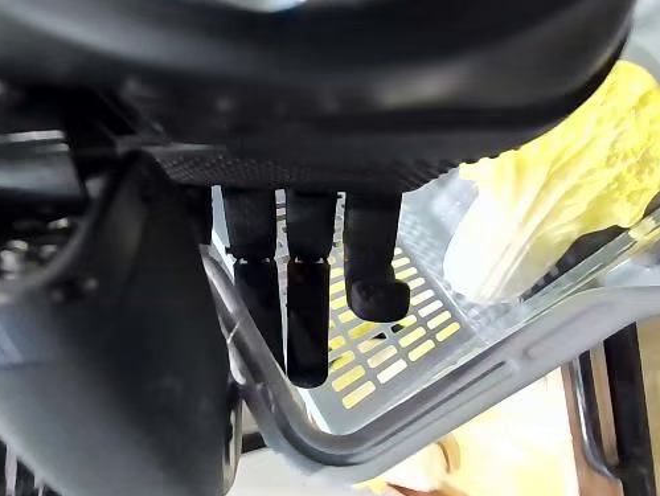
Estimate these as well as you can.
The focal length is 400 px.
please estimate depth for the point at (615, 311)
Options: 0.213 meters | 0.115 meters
0.115 meters
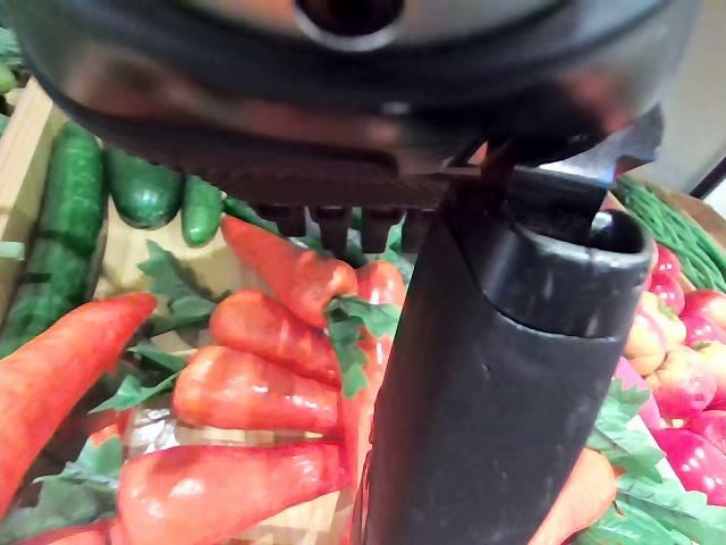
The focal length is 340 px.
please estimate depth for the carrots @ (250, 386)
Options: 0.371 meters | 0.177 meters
0.177 meters
